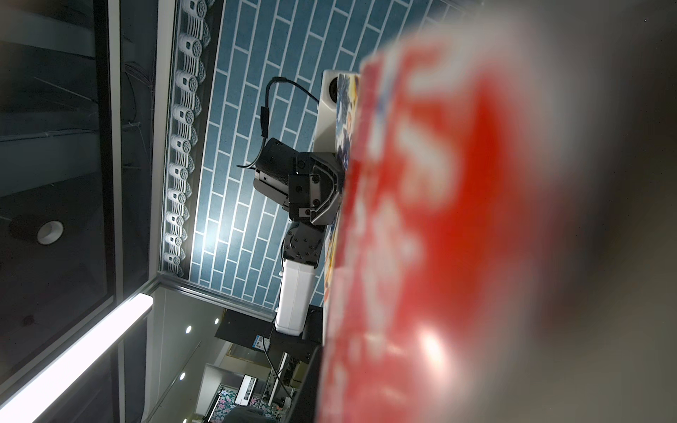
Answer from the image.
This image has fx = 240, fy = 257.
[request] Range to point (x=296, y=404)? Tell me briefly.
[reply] Point (x=296, y=404) sits about 0.066 m away.
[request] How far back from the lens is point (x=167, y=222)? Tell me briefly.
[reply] Somewhere near 0.786 m.
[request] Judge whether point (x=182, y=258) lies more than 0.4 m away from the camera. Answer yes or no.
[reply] yes
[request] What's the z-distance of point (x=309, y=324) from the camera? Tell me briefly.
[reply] Estimated at 0.469 m.
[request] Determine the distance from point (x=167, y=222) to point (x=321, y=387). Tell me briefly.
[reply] My estimate is 0.919 m.
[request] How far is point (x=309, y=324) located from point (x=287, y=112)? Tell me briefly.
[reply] Estimated: 0.501 m.
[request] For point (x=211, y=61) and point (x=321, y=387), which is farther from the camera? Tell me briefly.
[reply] That's point (x=211, y=61).
